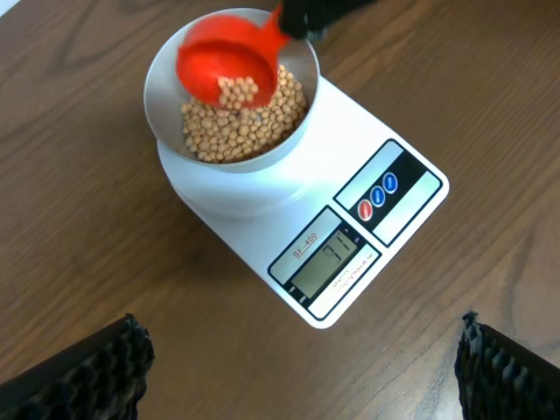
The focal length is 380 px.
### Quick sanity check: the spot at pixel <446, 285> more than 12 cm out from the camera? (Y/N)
Y

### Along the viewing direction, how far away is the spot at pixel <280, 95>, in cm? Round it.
29 cm

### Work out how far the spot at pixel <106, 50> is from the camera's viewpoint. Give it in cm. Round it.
39 cm

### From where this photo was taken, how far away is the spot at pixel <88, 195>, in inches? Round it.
14 in

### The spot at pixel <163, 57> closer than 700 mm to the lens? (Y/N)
Y

